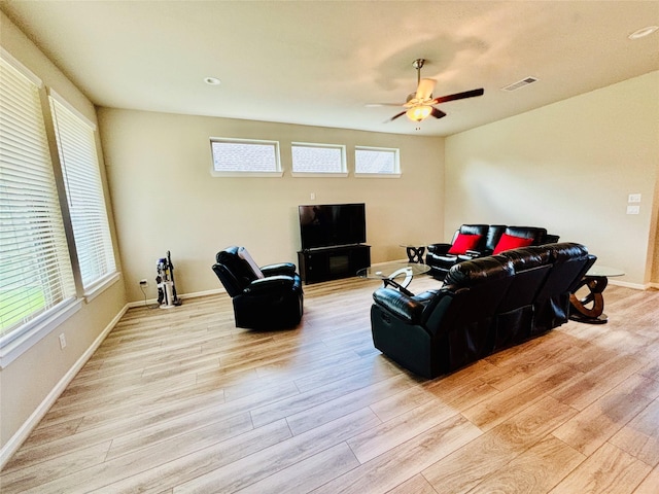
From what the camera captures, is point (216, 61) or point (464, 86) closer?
point (216, 61)

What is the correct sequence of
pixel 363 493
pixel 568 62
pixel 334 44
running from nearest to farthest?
1. pixel 363 493
2. pixel 334 44
3. pixel 568 62

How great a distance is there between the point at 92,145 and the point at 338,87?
3320 mm

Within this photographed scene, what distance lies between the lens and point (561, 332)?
288cm

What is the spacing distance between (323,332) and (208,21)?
3108mm

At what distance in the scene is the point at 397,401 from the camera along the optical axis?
6.44 feet

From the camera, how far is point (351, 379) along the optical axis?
7.43 ft

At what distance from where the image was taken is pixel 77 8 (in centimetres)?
205

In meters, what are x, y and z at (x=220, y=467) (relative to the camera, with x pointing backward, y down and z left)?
(-1.51, 1.22, 0.60)

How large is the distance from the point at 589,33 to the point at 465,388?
135 inches

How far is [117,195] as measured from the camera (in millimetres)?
4105

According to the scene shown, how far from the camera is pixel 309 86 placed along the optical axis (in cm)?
351

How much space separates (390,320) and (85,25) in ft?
11.5

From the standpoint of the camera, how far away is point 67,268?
8.56 ft

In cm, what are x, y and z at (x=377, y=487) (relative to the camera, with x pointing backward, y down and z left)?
(-137, 120, -24)

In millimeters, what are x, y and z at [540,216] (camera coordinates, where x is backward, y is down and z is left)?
(-4941, -547, -3794)

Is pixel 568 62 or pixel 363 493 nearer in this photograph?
pixel 363 493

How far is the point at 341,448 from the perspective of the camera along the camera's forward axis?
160cm

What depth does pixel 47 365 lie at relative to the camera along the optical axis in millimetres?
2123

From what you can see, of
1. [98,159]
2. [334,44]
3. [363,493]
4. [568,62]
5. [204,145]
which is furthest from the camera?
[204,145]

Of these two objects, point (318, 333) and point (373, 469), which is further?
point (318, 333)

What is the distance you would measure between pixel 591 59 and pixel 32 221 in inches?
225

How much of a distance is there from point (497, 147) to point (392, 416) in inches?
220
